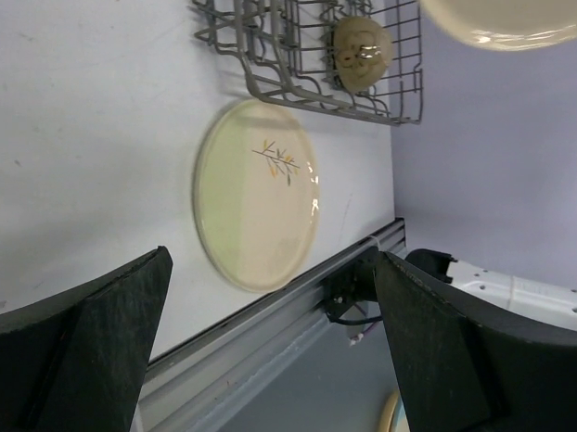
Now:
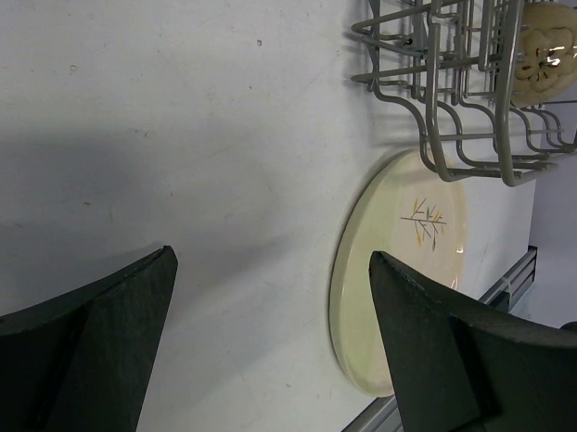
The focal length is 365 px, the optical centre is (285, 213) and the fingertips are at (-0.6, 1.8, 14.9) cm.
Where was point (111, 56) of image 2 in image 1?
out of view
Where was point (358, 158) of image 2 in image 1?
[209, 98]
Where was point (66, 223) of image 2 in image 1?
out of view
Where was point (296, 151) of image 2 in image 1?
[152, 80]
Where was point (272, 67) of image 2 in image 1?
[129, 17]
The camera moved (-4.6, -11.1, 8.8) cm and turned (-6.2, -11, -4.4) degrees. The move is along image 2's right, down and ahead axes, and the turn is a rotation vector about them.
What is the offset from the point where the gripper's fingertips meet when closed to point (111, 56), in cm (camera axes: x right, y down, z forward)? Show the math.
In image 1: out of view, so can't triangulate
Depth ≈ 13.4 cm
Right of the camera ≈ -6.5 cm
Down from the camera ≈ -5.9 cm
Offset = (right, down, depth) - fingertips = (-6.5, -5.9, 13.4) - (-0.6, 1.8, 14.9) = (-5.9, -7.7, -1.5) cm
Would the fingertips close on that exact spot? no
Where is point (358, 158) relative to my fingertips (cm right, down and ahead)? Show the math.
In image 1: (209, 98)
Lens distortion: small
Without the rotation = (209, 98) rotated by (6.2, 11, 4.4) degrees = (289, 53)
Shift in y = 53 - 158 = -105 px
Pixels from centre = 53 - 213 = -160 px
Depth = (focal length × move down - pixels from centre × move ahead) / shift = (365 × (-11.1) - (-160) × 8.8) / (-105) = (-4051.5 - (-1408)) / (-105) = -2643.5 / (-105) = 25.2 cm
Right of the camera = (x - centre x) × depth / focal length = (358 - 285) × 25.2 / 365 = 5.0 cm
Down from the camera = (y - centre y) × depth / focal length = (158 - 213) × 25.2 / 365 = -3.8 cm
Offset = (right, down, depth) - fingertips = (5.0, -3.8, 25.2) - (-0.6, 1.8, 14.9) = (5.6, -5.6, 10.3) cm
Would the fingertips close on that exact spot? no
